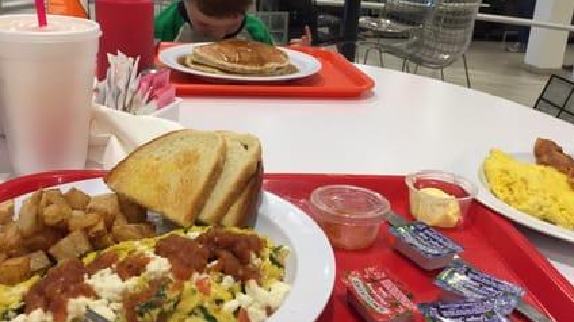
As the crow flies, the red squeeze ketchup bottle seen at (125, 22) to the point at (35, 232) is 15.8 inches.
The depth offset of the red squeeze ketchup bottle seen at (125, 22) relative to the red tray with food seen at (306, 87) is -7.3 inches.
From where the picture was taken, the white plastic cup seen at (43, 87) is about 33.5 inches away.
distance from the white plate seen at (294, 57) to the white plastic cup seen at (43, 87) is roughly 24.5 inches
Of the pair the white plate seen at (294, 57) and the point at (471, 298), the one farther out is the white plate seen at (294, 57).
